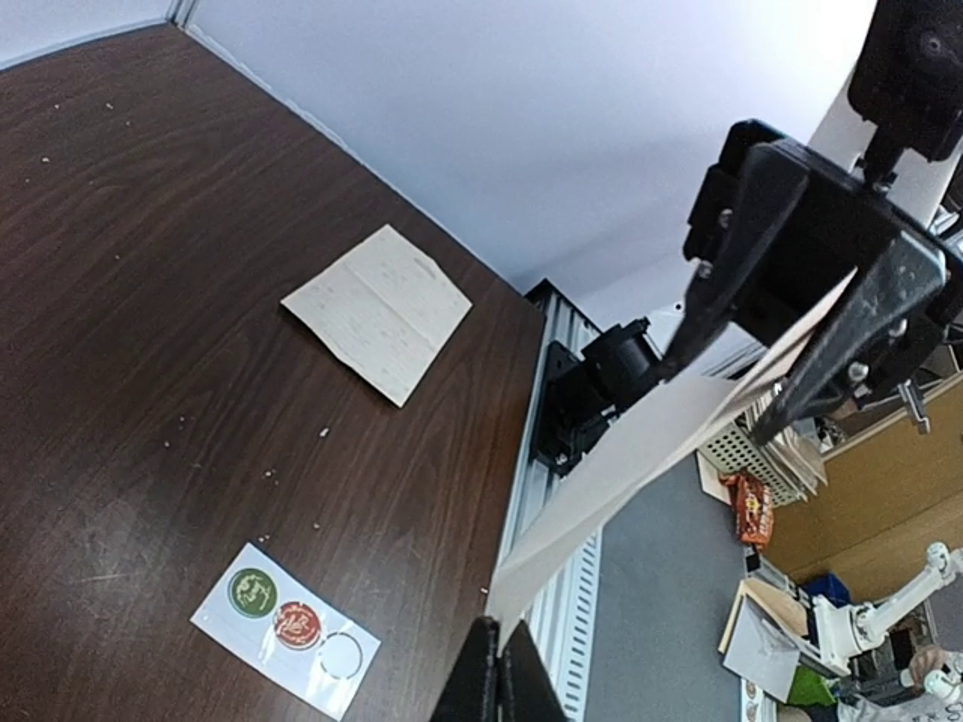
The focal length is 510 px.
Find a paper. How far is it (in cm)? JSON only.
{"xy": [382, 307], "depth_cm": 49.3}
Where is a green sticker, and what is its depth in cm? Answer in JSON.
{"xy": [252, 593], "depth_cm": 27.6}
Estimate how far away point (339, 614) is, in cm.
30.8
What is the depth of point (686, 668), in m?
0.503
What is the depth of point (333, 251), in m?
0.486
